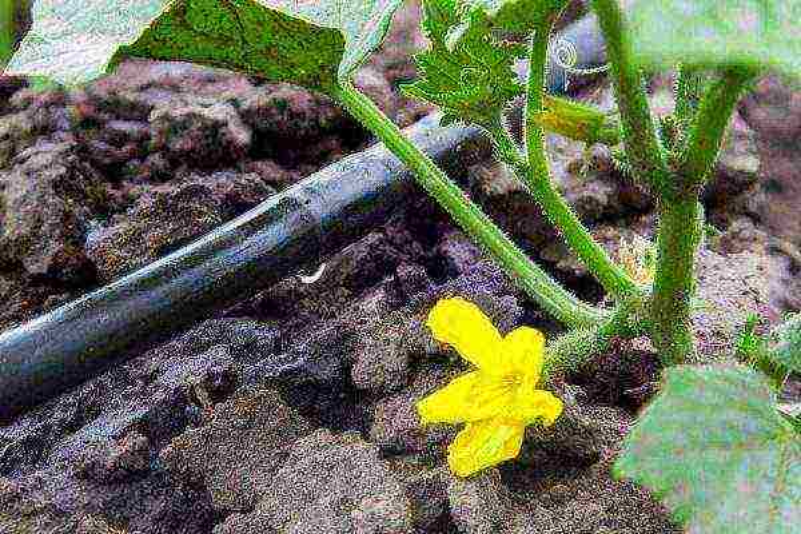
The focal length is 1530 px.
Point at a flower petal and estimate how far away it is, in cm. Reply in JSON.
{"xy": [467, 399], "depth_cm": 36.6}
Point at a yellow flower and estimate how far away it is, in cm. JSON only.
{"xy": [487, 387], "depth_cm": 36.7}
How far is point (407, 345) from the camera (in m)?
0.424
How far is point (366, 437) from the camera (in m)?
0.404
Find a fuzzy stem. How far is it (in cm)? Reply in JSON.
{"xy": [542, 175], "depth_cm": 38.9}
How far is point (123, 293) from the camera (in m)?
0.436
